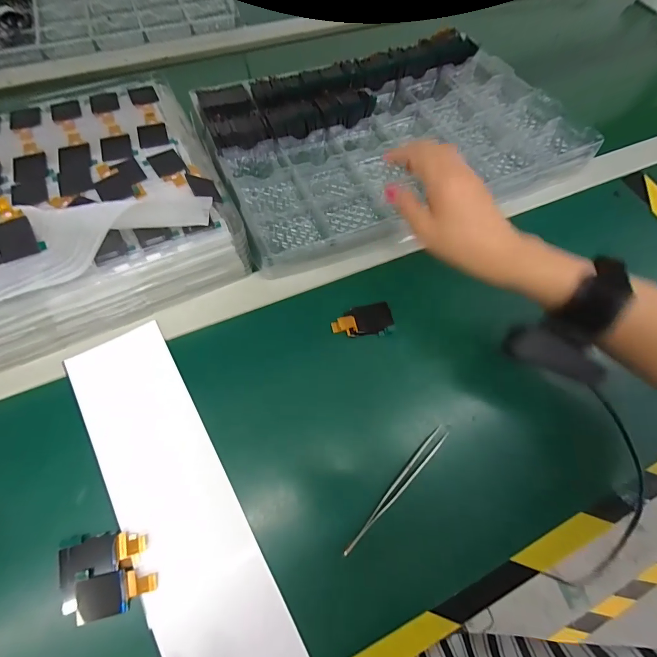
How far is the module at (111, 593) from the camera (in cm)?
24.2
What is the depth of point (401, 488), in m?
0.273
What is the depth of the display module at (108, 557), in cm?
25.0
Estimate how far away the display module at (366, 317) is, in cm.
34.1
